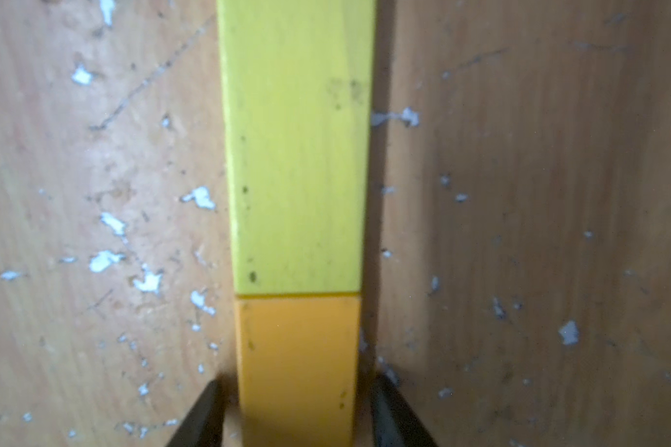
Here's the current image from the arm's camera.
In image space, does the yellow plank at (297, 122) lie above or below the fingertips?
above
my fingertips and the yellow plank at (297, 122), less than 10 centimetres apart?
yes
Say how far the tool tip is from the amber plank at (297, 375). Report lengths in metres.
0.022 metres
